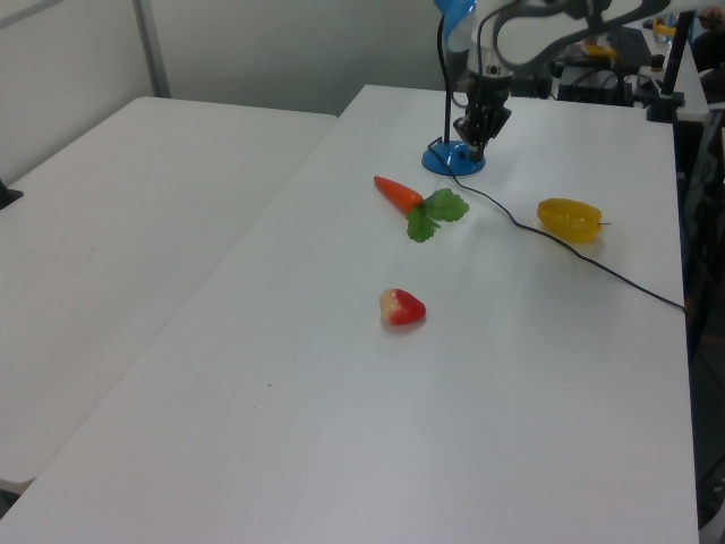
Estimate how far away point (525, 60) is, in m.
1.00
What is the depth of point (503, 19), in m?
1.00
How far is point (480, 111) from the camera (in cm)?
120.9
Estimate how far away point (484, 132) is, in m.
1.24
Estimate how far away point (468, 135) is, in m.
1.22
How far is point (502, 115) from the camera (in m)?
1.26
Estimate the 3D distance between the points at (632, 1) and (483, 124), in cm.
35.9
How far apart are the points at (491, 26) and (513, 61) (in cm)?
12.0
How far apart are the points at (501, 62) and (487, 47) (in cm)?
3.5
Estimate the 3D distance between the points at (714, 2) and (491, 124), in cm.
41.2
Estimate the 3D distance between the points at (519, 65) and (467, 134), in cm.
21.5
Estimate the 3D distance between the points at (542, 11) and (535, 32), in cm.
2.8
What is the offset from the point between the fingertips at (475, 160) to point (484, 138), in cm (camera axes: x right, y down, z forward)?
1.1, -3.4, -3.4
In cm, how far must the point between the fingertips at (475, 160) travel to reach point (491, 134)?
5.7
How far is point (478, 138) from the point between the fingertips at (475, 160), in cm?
5.8
